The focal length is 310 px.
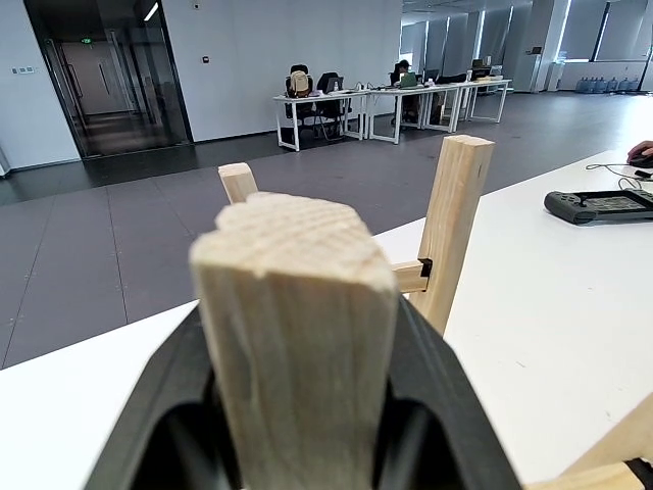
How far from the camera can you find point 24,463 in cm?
27.2

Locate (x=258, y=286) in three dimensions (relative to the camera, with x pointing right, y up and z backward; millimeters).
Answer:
(-10, -5, -51)

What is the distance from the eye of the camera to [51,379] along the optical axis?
0.351 m

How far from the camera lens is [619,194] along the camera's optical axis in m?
0.700

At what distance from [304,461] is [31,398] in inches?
16.69

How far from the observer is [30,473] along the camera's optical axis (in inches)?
10.43

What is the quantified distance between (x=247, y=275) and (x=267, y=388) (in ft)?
0.073

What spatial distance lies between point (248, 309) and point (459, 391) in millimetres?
41

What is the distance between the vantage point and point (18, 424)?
0.999 ft

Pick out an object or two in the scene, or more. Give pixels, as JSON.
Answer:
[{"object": "glass doorway", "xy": [113, 77]}]

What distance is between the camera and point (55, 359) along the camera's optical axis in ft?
1.235

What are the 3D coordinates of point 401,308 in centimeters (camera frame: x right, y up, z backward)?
(1.9, -1.2, -7.2)

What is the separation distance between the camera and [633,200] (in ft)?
2.247

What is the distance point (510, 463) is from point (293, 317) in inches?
1.65

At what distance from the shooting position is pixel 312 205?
0.081m
